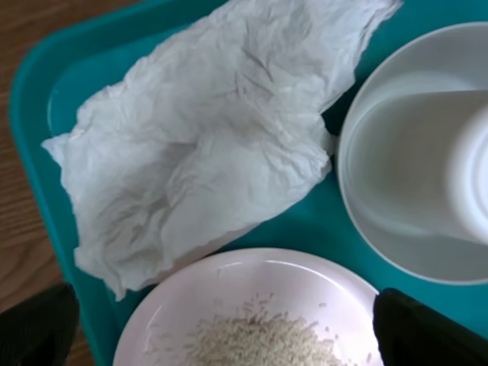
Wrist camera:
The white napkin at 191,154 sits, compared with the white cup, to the left in the photo.
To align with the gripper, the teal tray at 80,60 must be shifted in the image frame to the right.
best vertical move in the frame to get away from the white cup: down
